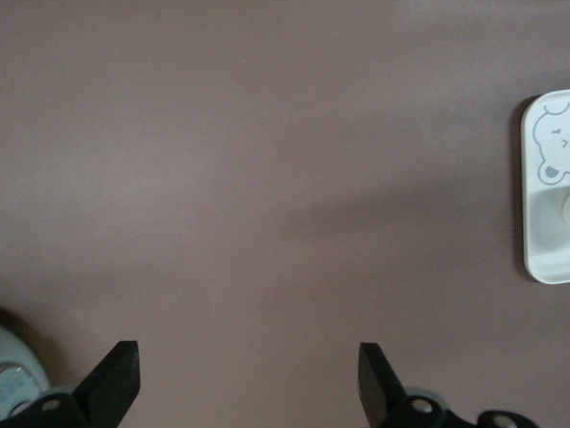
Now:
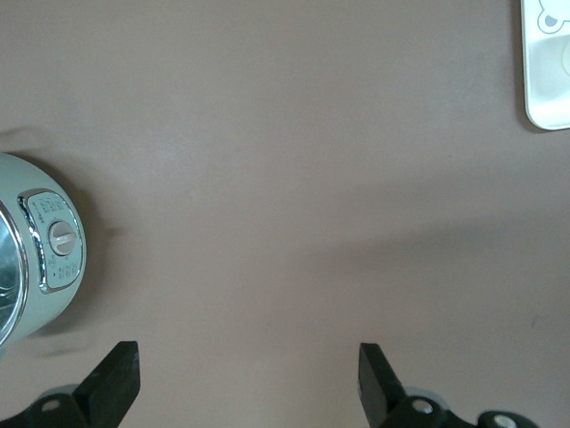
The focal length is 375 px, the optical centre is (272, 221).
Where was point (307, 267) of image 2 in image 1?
[293, 414]
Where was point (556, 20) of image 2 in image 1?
[557, 171]
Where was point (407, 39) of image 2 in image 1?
[402, 186]
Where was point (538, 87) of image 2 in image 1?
[538, 237]
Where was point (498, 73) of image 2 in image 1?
[496, 222]
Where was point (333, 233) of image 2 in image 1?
[321, 381]
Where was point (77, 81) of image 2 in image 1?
[38, 226]
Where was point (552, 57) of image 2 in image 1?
[552, 208]
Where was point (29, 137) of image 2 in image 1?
out of view
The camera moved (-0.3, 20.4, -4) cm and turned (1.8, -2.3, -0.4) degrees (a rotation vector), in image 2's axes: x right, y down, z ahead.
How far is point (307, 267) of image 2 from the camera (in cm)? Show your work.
Same point in image 1: (293, 414)
Lens distortion: small
Corrected for the turn = (293, 414) rotated by (-1.8, 2.3, 0.4) degrees = (307, 430)
Shift in y = 430 - 267 = 163 px
Pixels from centre = 430 - 221 = 209 px
Depth = (focal length × move down - pixels from centre × move ahead) / shift = (375 × 20.4 - 209 × (-4)) / 163 = (7650 - (-836)) / 163 = 8486 / 163 = 52.1 cm
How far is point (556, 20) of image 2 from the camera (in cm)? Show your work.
Same point in image 1: (557, 171)
Lens distortion: small
Corrected for the turn = (557, 171) rotated by (-1.8, 2.3, 0.4) degrees = (581, 184)
Shift in y = 184 - 20 = 164 px
Pixels from centre = 184 - 221 = -37 px
Depth = (focal length × move down - pixels from centre × move ahead) / shift = (375 × 20.4 - (-37) × (-4)) / 164 = (7650 - 148) / 164 = 7502 / 164 = 45.7 cm
